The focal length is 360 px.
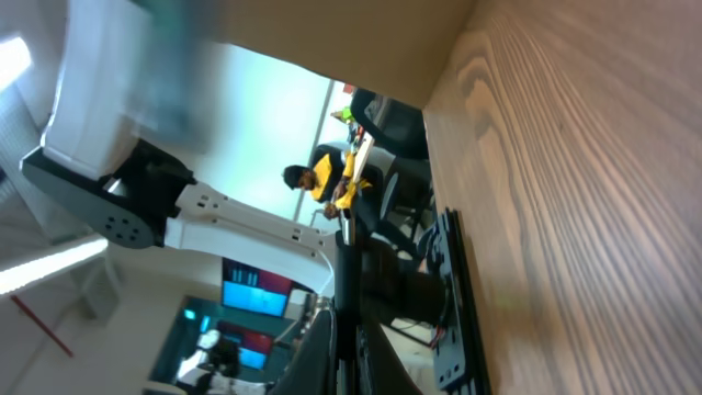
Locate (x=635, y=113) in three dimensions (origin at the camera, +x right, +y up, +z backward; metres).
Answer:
(0.225, 0.065, -0.275)

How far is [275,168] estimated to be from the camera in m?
2.92

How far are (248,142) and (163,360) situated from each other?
2654 mm

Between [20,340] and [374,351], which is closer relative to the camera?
[374,351]

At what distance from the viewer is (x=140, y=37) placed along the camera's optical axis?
24.3 centimetres

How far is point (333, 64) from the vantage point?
2.582ft

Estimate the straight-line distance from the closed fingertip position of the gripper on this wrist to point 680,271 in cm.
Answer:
23.8

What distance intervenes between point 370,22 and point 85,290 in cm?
429.7

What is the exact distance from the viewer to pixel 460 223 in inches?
20.54

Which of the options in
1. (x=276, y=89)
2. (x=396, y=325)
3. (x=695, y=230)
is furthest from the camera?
(x=276, y=89)

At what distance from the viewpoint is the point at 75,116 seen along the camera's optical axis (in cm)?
27.8

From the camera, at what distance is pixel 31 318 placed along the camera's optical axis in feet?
10.39

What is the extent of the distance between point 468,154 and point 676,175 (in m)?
0.32

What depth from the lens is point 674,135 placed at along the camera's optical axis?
0.792 feet

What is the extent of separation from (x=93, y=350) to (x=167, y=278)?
946 millimetres

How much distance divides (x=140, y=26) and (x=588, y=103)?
1.229 ft

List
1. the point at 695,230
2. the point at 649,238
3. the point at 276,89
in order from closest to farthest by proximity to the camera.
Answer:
the point at 695,230
the point at 649,238
the point at 276,89

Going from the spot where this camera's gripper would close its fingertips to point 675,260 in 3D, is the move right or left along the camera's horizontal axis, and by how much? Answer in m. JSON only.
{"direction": "right", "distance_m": 0.205}

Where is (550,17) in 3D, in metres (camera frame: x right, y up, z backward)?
(0.244, 0.216, -0.424)

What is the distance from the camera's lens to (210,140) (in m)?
2.82

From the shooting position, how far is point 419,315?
42.8 centimetres

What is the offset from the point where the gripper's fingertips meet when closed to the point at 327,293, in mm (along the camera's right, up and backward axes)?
(-22, -72, -298)

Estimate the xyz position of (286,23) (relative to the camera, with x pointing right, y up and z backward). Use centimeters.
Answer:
(-12.6, 35.8, -73.3)

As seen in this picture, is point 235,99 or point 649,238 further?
point 235,99

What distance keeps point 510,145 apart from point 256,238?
324 mm

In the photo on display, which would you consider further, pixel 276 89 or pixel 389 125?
pixel 276 89

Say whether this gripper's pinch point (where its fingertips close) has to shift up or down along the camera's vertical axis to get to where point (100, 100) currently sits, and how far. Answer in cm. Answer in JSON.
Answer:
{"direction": "up", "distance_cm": 10.9}
